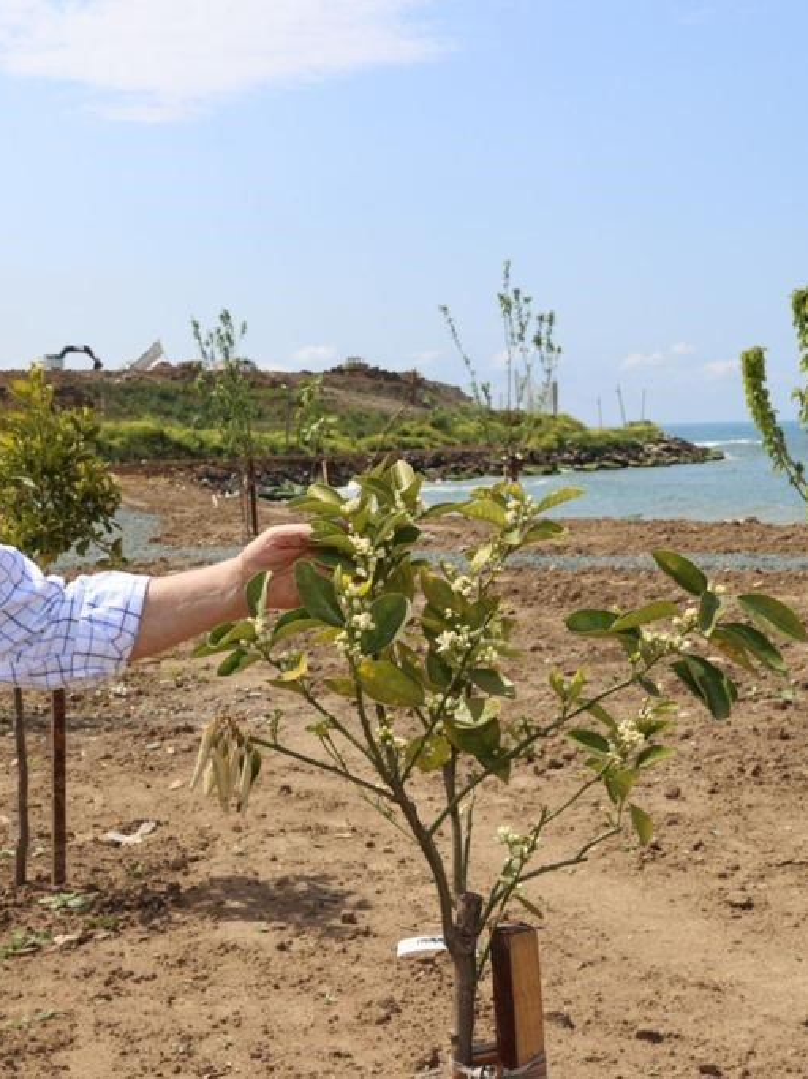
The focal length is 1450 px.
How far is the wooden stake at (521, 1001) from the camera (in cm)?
242.2
